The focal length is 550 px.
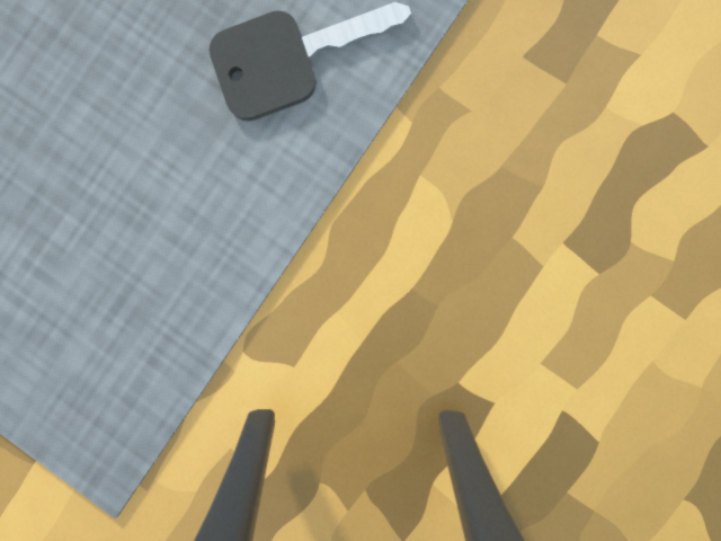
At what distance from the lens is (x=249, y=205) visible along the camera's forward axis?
5.86 inches

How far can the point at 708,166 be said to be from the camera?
143 mm

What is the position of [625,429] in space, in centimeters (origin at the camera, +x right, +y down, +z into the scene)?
(7.0, 4.2, 14.3)

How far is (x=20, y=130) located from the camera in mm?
153

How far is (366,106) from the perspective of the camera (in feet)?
0.483

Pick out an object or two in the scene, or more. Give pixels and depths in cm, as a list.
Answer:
- key (285,56): 14.6 cm

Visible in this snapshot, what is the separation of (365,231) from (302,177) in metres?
0.023

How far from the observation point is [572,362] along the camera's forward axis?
0.473 feet

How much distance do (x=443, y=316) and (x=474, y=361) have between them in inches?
0.57

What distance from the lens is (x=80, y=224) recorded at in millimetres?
152

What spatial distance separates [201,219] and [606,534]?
137 mm

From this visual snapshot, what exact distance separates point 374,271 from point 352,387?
1.26 inches

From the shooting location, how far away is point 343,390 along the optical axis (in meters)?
0.148

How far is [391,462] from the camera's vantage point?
0.147 metres

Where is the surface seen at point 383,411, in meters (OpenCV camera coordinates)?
(0.006, 0.038, 0.147)
